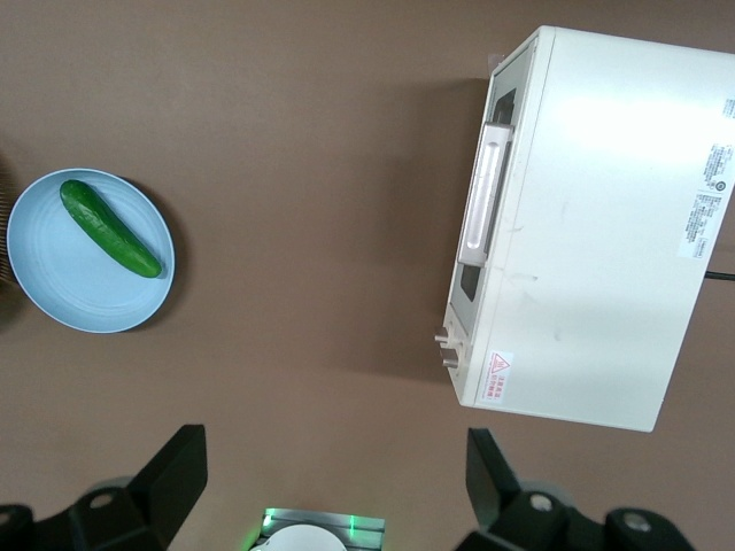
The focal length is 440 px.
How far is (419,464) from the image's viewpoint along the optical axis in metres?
0.694

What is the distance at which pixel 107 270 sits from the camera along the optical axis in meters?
0.620

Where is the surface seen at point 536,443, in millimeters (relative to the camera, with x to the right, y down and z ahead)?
(255, 261, 685)

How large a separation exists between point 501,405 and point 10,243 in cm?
66.3

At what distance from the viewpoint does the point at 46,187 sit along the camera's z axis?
1.922 feet

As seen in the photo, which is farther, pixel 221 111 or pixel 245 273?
pixel 245 273

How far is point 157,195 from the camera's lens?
60.1 cm

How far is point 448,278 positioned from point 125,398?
0.519m

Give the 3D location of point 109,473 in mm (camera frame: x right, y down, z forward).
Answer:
(-419, 315, 699)

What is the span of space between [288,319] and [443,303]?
0.225 m

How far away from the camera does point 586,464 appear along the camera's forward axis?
0.692 meters

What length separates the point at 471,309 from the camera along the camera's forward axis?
1.505 feet

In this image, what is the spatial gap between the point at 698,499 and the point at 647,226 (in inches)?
22.67

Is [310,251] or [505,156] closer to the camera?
[505,156]

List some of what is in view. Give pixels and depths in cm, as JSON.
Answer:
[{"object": "oven door", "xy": [488, 219], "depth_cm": 41.7}]

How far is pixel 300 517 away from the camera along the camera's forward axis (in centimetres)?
71.7

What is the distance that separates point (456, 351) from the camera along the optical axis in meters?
0.493

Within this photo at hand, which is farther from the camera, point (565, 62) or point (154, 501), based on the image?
point (565, 62)
